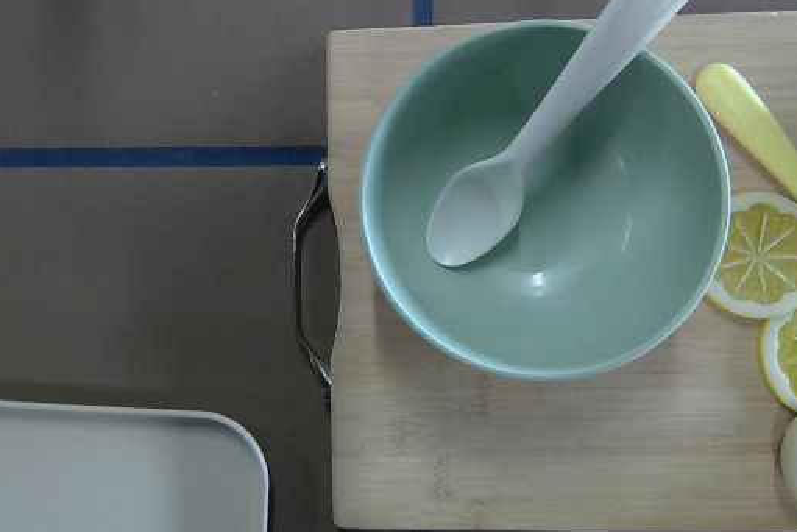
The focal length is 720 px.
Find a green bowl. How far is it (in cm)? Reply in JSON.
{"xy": [609, 259], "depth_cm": 30.6}
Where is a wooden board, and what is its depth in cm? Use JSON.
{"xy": [660, 443], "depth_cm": 33.2}
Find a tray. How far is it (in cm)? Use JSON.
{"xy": [13, 506], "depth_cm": 36.7}
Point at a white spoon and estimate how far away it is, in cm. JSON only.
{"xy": [481, 205], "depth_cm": 30.9}
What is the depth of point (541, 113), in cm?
28.0
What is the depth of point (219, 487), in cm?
36.0
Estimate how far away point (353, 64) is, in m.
0.351
